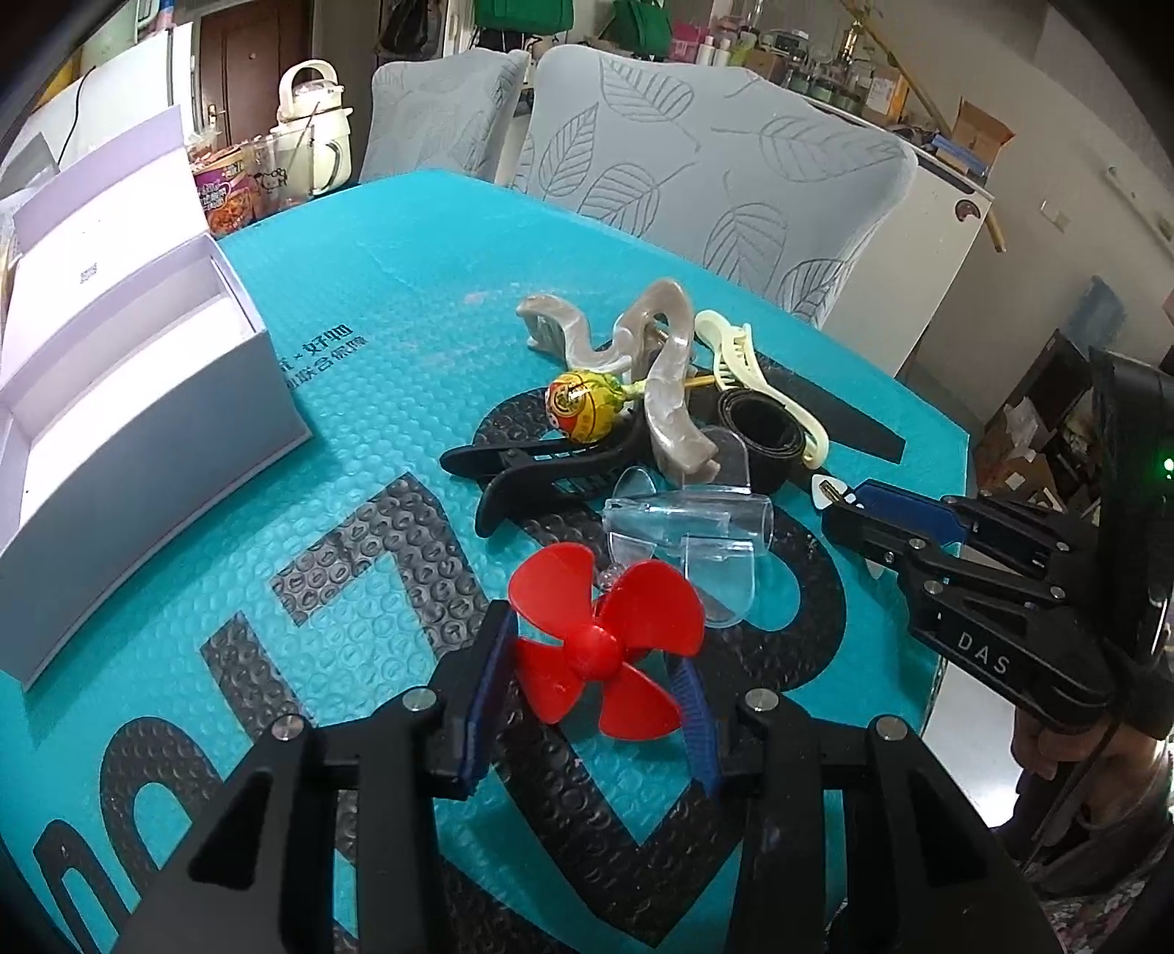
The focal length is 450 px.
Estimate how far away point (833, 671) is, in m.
0.138
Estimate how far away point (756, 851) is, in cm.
4.4
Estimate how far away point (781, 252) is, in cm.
35.7
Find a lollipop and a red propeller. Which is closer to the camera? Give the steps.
Lollipop: pixel (585, 402), depth ≈ 14.7 cm
Red propeller: pixel (650, 607), depth ≈ 10.3 cm
Comparison: 10.3 < 14.7
Closer to the camera: red propeller
